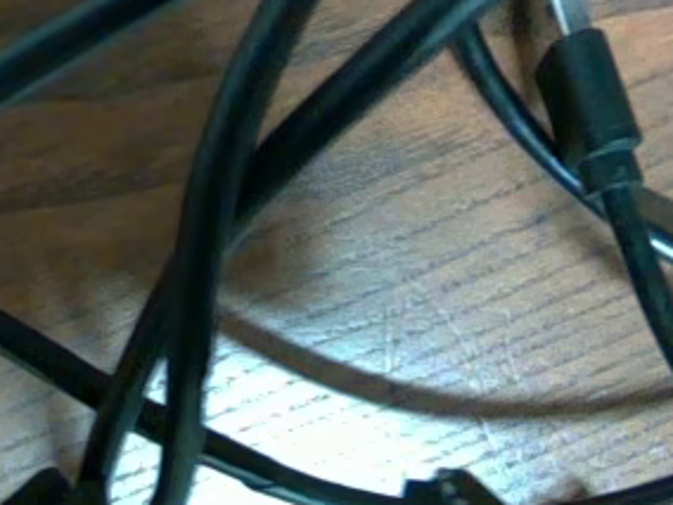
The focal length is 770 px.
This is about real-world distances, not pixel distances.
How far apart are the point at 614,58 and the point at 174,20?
7.3 cm

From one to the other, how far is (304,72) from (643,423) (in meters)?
0.091

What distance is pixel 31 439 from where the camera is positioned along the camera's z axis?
119 mm

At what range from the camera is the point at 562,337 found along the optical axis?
5.57 inches

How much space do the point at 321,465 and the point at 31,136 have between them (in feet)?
0.239

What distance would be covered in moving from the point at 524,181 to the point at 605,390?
0.043 metres

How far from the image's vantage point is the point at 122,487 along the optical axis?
124 mm

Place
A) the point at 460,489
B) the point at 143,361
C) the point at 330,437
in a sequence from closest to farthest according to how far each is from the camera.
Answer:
the point at 460,489
the point at 143,361
the point at 330,437

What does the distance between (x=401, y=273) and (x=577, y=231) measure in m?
0.032

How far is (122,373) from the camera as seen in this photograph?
114mm

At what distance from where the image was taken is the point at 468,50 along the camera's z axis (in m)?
0.125

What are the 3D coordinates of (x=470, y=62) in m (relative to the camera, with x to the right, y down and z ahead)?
(0.021, -0.030, 0.125)

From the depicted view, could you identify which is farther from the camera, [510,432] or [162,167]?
[510,432]

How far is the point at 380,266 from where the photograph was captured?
0.425ft

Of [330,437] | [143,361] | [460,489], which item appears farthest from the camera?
[330,437]

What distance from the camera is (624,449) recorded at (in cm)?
15.0

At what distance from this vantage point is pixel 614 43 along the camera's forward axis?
132 millimetres

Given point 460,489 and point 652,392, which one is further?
point 652,392

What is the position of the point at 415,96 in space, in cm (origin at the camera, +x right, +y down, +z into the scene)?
(1.2, -2.5, 12.5)

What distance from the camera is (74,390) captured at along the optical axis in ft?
0.383

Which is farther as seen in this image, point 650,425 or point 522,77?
point 650,425

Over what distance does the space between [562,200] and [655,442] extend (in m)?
0.052

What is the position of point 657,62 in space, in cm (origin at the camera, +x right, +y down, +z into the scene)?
(5.4, -3.2, 13.5)
